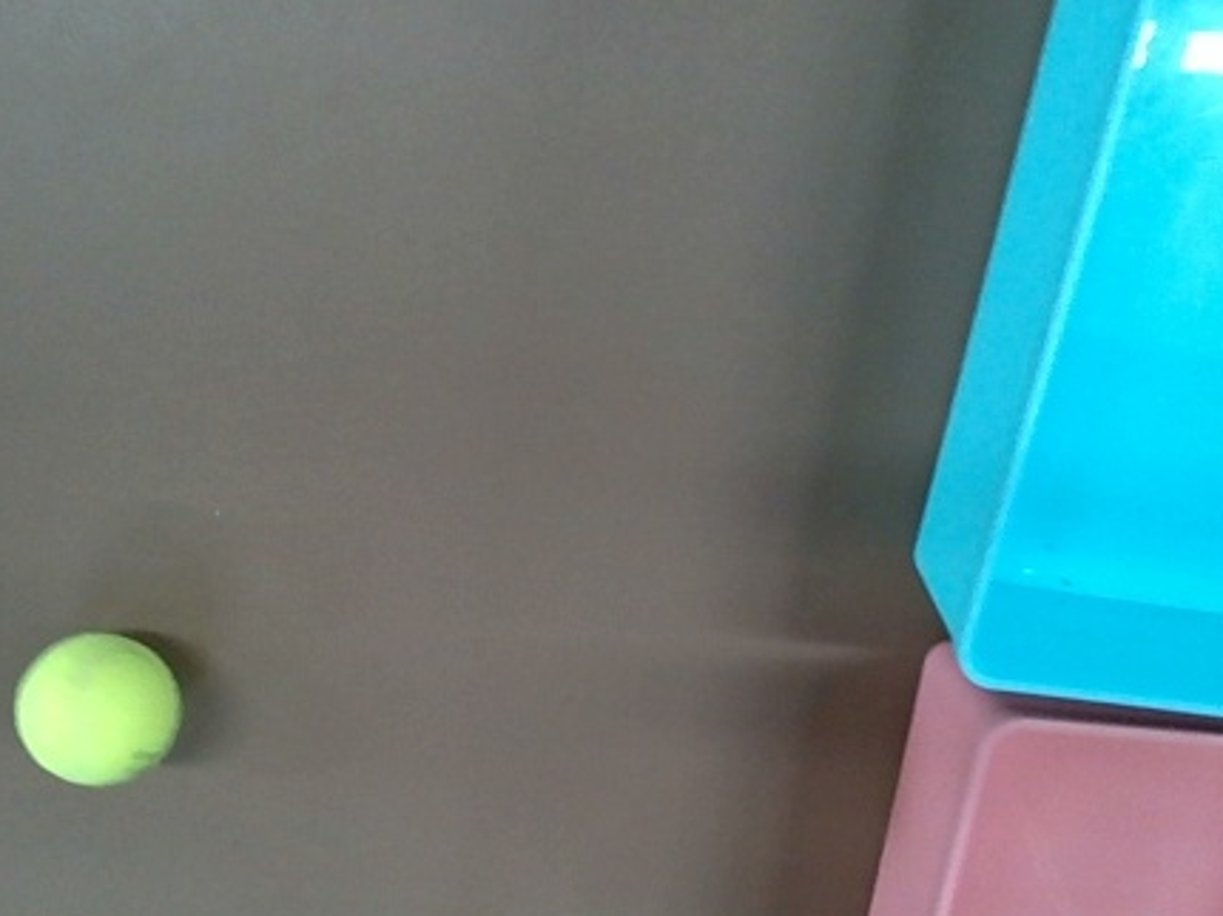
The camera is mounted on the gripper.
From this vantage point, how far off is the tennis ball?
=> 46.2 centimeters
Give me the width of the tennis ball, please.
=> 6.7 centimeters
Roughly how far is the glossy cyan plastic bin @ (1201, 496) from the tennis ball @ (95, 701) in the actual scene?
=> 48.4 centimeters
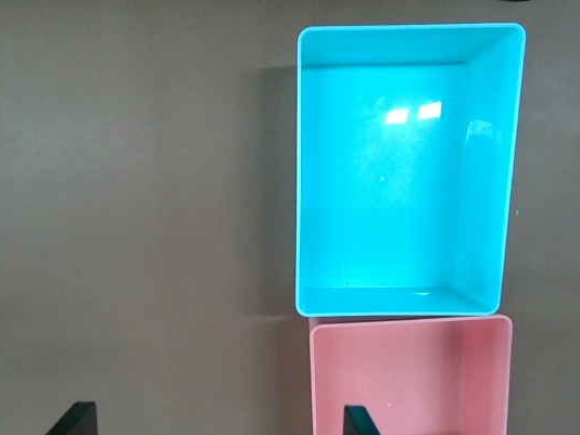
From this vantage point, how far off is the glossy cyan plastic bin @ (408, 107)?
=> 54.8 centimeters
Give me the width of the glossy cyan plastic bin @ (408, 107), please.
=> 25.1 centimeters
Roughly how far is the glossy cyan plastic bin @ (408, 107) from the pink plastic bin @ (430, 376) in the actual scene?
=> 38.1 centimeters
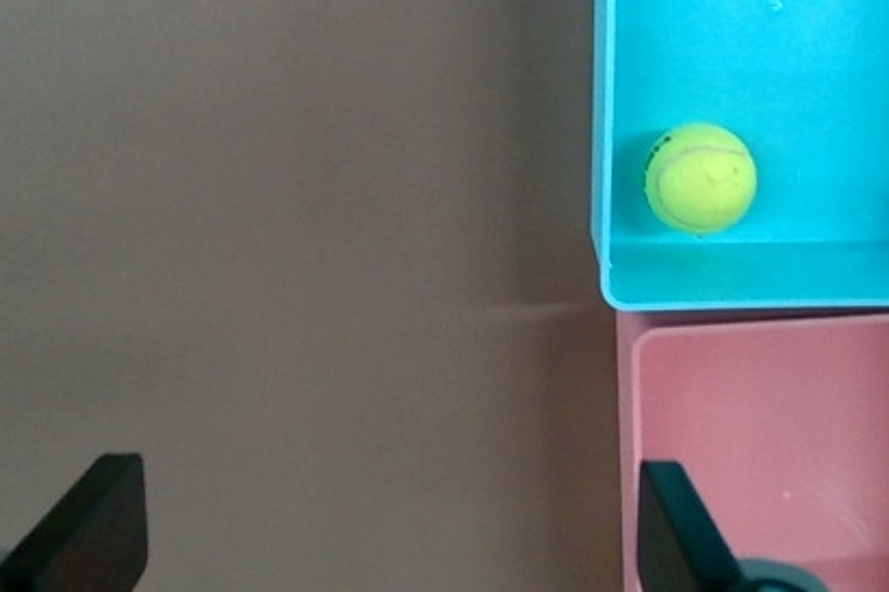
From this vantage point, how far off is the pink plastic bin?
=> 56.9 centimeters
Roughly how far is the pink plastic bin @ (879, 454) from the tennis ball @ (701, 172) in the actual scene?
=> 25.9 centimeters
